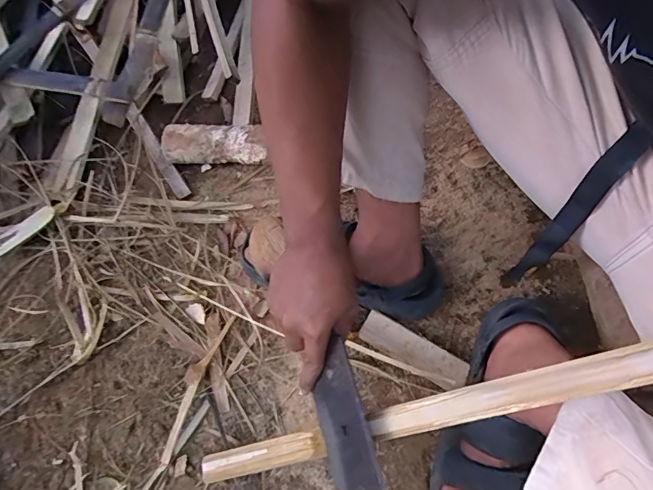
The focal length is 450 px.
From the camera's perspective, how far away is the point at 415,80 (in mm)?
439

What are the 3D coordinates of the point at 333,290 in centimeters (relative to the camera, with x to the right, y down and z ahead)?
(0.7, 4.3, 41.5)

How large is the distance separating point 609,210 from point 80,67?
0.905m

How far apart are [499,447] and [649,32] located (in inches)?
15.38

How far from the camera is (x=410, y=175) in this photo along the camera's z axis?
19.08 inches

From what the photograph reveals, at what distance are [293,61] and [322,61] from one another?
0.028m

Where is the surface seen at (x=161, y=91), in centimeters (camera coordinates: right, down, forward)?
(-27.2, -25.5, 77.3)

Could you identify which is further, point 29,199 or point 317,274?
point 29,199

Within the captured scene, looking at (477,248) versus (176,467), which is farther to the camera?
(477,248)

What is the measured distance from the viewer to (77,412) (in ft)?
1.980

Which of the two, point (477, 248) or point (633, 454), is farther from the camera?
point (477, 248)

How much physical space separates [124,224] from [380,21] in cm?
47.0

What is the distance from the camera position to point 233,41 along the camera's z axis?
829 millimetres

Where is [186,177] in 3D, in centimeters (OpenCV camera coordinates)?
(-22.2, -10.9, 73.9)

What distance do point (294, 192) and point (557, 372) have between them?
258 millimetres

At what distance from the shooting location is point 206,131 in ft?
2.296

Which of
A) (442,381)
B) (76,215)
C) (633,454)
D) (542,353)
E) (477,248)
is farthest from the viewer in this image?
(76,215)

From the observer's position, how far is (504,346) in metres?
0.475

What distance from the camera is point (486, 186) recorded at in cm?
66.0

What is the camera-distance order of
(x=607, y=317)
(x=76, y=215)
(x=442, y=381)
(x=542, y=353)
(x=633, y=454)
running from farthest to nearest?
(x=76, y=215)
(x=442, y=381)
(x=607, y=317)
(x=542, y=353)
(x=633, y=454)

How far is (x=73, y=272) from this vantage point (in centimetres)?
65.2

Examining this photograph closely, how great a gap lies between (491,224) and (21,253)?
0.700 meters

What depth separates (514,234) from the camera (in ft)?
2.052
